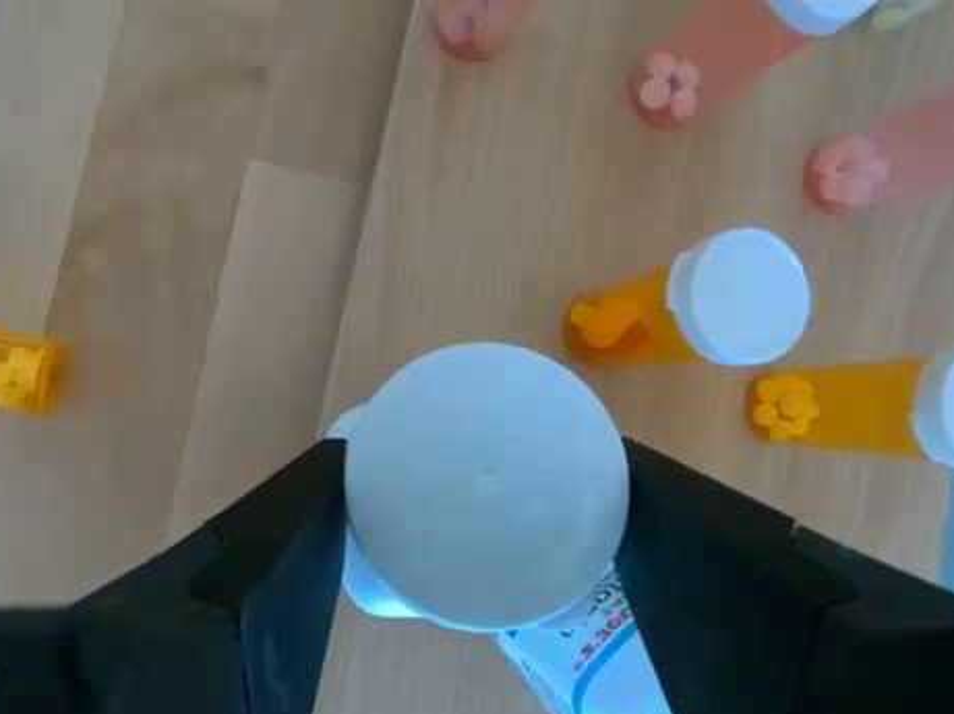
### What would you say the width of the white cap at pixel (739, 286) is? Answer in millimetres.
approximately 25 mm

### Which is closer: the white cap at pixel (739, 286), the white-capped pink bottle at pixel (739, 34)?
the white cap

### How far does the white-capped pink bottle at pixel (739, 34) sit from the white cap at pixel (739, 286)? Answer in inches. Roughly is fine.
approximately 3 in

